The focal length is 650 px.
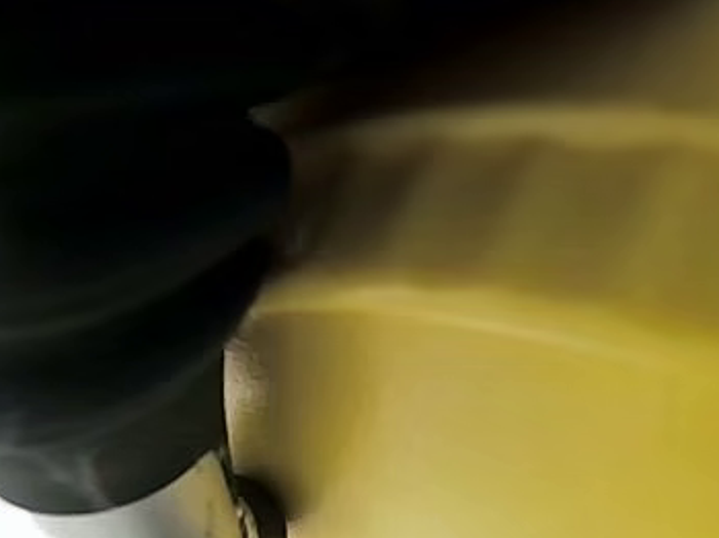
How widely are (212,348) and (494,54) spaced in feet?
0.147

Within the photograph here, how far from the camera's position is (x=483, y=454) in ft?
0.272

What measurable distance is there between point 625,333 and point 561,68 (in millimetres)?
28

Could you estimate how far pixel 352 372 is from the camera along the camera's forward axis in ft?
0.290

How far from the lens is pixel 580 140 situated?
6.5 cm

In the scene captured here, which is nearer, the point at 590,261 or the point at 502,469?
the point at 590,261

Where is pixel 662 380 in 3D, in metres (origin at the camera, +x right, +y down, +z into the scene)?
(0.031, 0.011, 0.063)

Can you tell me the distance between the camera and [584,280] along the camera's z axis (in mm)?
62

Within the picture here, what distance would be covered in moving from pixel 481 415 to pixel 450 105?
37 millimetres

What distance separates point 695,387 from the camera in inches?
2.39

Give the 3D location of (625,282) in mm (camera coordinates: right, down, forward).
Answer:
(25, 1, 60)

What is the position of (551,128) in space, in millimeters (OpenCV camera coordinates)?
(19, -14, 66)

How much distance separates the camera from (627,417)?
0.069 m

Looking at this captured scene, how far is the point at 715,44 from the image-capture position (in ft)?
0.208

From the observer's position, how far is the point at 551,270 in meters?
0.063

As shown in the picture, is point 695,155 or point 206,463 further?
point 206,463

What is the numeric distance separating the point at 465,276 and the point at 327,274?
0.018 m

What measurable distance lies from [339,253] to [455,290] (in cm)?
1.5

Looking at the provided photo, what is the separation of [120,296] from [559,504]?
0.198ft

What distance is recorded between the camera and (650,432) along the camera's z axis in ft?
0.224

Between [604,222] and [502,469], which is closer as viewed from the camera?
[604,222]
